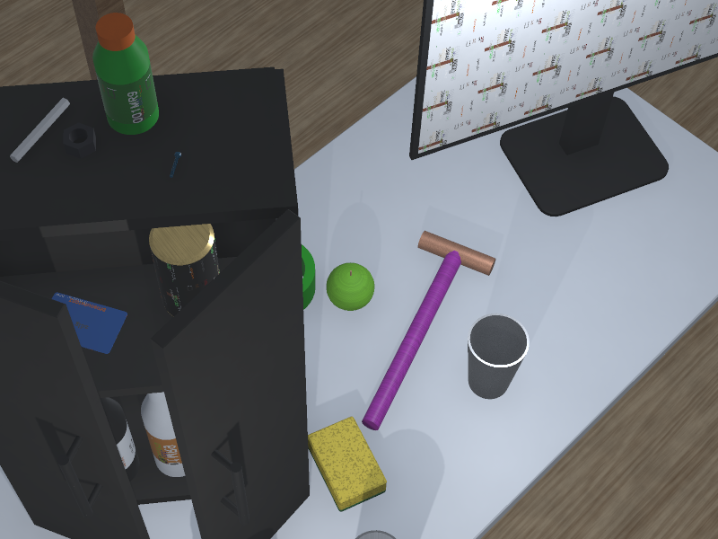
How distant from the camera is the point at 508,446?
1603 mm

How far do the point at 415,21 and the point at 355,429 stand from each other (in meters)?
1.892

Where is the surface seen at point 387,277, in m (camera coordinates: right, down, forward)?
(0.040, 0.011, 1.739)

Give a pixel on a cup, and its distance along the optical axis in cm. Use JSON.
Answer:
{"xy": [494, 349], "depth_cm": 163.5}

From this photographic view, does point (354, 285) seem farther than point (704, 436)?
No

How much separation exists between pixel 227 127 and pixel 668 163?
3.174ft

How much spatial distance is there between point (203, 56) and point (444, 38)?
1.784 meters

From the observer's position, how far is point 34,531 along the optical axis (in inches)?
60.16

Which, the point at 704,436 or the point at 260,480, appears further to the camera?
the point at 704,436

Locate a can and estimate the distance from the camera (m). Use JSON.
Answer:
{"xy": [183, 262], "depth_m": 1.222}

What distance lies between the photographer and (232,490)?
129.9 cm

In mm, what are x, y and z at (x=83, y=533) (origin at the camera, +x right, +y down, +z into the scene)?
(-333, 319, 1475)

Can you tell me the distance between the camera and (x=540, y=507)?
2.529 meters

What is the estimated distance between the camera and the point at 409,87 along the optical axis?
6.321 feet

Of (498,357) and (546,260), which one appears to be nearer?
(498,357)

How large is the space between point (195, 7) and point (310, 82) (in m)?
0.405

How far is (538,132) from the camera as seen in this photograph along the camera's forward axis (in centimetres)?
187.2

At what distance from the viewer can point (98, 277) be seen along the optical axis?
4.430ft

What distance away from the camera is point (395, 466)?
158.5cm
